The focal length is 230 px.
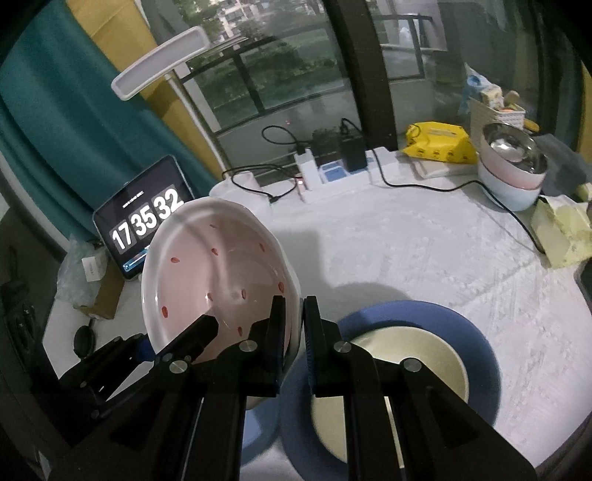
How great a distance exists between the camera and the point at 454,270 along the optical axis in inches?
9.09

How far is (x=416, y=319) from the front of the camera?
0.154 m

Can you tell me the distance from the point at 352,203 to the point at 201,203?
0.276 meters

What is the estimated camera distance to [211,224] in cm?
14.9

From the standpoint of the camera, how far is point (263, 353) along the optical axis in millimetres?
76

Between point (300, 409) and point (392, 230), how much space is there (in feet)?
0.838

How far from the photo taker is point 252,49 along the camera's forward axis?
355 millimetres

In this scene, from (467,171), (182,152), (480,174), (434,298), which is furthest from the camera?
(182,152)

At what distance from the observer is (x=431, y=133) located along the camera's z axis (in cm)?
31.5

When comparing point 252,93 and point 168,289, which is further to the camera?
point 252,93

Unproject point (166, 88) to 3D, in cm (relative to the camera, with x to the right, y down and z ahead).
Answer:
(-21.0, -25.3, 27.1)

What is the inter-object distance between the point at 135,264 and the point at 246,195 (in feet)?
0.951

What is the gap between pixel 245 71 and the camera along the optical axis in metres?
0.404

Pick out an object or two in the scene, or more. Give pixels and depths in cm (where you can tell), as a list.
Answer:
- blue plate (481, 355)
- yellow packet (437, 143): 30.3 cm
- cream plate (407, 352): 14.0 cm

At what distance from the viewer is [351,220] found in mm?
341

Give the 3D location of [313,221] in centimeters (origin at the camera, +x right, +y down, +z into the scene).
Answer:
(3.2, -3.3, 37.0)

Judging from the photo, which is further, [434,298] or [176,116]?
[176,116]

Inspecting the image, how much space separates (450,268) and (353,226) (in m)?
0.155
